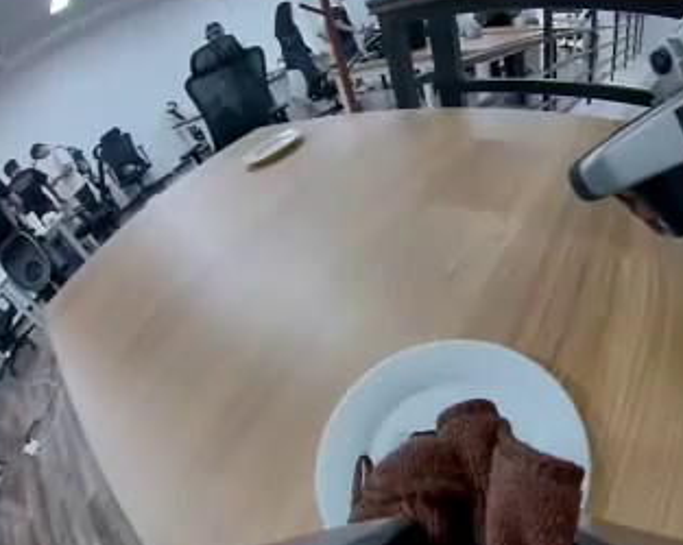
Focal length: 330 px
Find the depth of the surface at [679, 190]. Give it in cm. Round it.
13 cm
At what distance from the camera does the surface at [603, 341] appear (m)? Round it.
0.17 m
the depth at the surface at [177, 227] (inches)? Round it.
26 in
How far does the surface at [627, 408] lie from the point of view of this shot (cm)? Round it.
13 cm
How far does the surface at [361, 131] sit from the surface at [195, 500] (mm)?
675 mm
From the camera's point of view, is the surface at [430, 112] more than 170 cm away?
no
